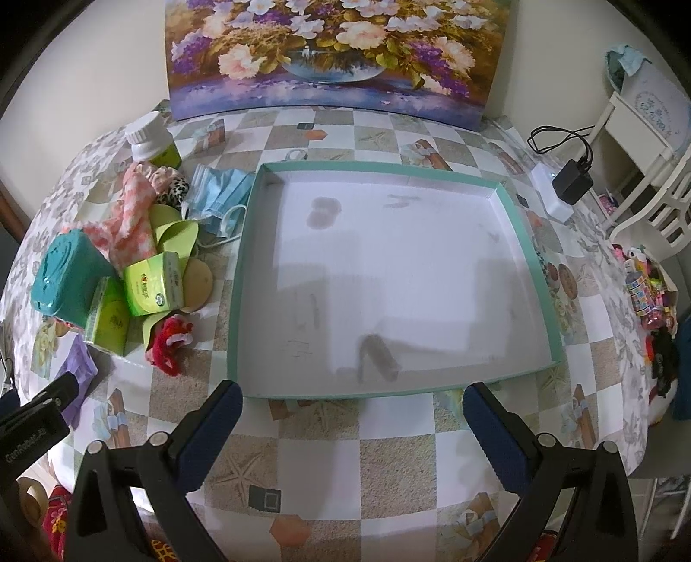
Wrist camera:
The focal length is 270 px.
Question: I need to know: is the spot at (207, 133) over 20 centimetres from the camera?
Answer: yes

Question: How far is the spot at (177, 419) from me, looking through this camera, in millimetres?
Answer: 170 millimetres

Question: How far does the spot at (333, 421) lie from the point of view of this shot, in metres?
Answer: 0.186 metres

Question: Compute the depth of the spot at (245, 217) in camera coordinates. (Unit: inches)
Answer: 8.4 inches

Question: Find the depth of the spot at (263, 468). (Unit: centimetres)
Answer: 16.3 centimetres

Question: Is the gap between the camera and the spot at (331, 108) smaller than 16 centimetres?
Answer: no

